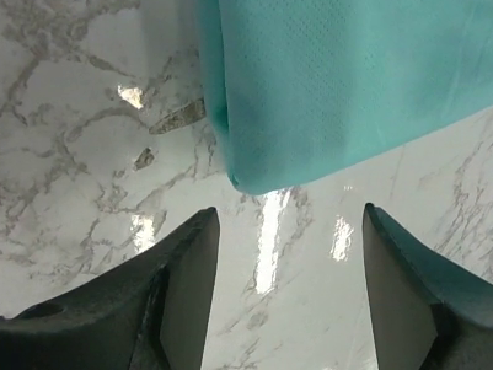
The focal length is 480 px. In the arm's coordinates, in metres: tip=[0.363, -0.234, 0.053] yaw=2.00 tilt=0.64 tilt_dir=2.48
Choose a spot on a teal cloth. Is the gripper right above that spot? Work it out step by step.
Teal cloth: at (382, 1)
Spot straight below the gripper: (260, 190)
Gap right in the image ≈ 0.049 m
Gap up in the image ≈ 0.054 m
Image right, in the arm's axes = (cos(yaw), sin(yaw)) = (cos(2.00), sin(2.00)) = (-0.416, 0.909)
Image up, in the arm's axes = (-sin(yaw), cos(yaw)) = (-0.909, -0.416)
Move = gap right × image right + gap up × image up = 0.049 × (-0.416, 0.909) + 0.054 × (-0.909, -0.416) = (-0.069, 0.022) m
Target = tip + move = (0.363, -0.234) + (-0.069, 0.022) = (0.294, -0.212) m
Distance to move = √((-0.069)² + 0.022²) = 0.072 m
Lined up (within 0.02 m)? 0.072 ≥ 0.02, so no
